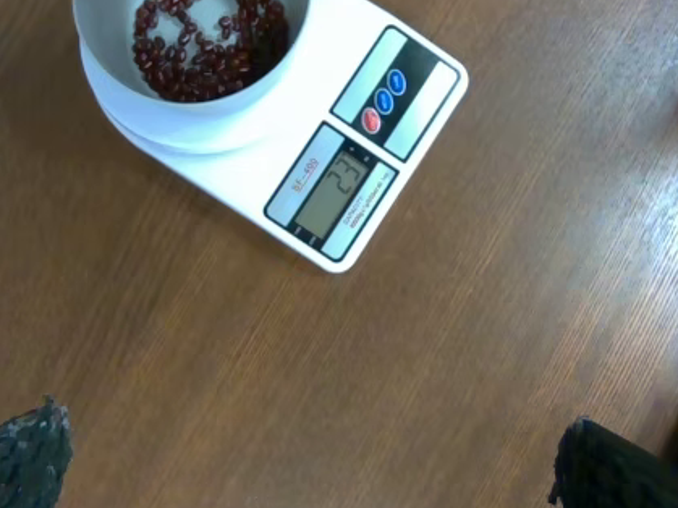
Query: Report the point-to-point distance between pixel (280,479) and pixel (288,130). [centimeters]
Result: About 21.0 centimetres, straight-line.
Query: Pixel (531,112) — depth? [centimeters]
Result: Close to 34.2 centimetres.
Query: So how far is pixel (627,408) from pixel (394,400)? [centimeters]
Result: ~14.1 centimetres
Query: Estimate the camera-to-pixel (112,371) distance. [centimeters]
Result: That's 31.9 centimetres.
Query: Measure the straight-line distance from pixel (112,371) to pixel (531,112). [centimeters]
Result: They're about 31.1 centimetres apart.
